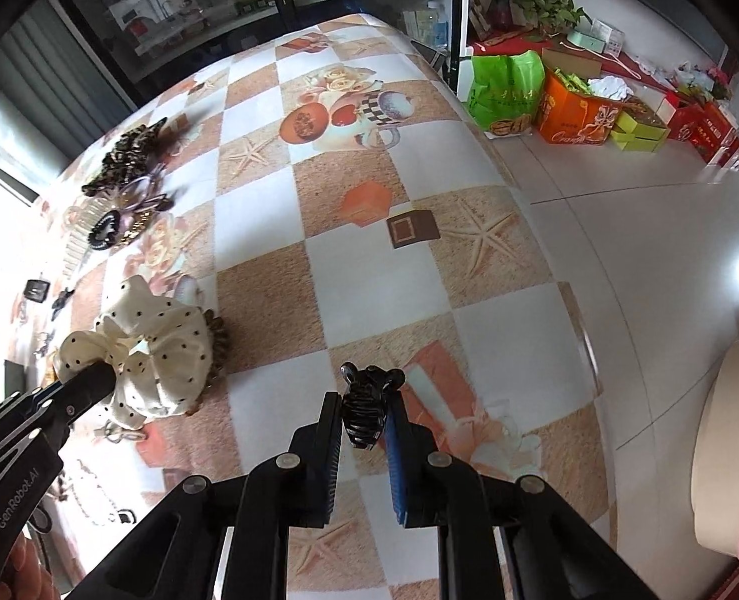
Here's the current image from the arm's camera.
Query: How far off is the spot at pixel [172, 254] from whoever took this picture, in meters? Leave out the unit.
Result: 0.189
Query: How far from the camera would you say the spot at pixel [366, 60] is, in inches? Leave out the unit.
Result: 9.2
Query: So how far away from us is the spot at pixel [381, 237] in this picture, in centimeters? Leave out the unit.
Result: 16.4
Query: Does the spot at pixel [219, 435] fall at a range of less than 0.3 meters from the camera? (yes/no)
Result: Yes.
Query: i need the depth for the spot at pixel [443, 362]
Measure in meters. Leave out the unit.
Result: 0.137
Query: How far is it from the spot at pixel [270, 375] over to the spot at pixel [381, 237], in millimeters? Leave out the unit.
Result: 94
